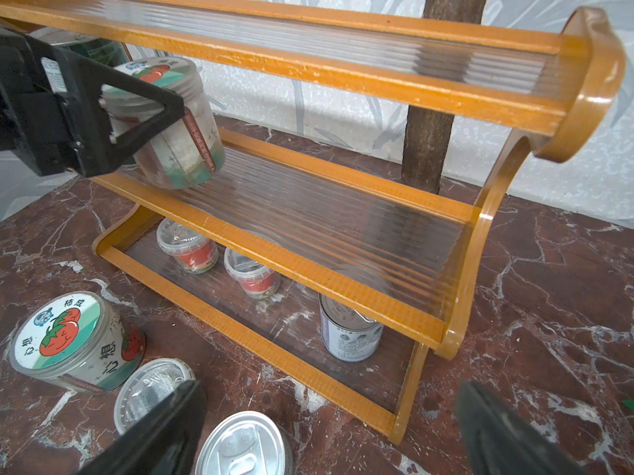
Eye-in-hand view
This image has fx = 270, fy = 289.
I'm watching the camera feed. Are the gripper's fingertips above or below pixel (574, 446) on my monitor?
above
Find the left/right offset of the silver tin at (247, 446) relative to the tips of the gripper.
left by 7.4 cm
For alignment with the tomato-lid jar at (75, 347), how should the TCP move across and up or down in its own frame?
left by 25.3 cm, down by 11.8 cm
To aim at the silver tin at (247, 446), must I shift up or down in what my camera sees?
down
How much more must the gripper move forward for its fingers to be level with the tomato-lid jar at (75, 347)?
around 12.7 cm
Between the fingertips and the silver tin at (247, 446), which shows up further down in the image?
the silver tin at (247, 446)
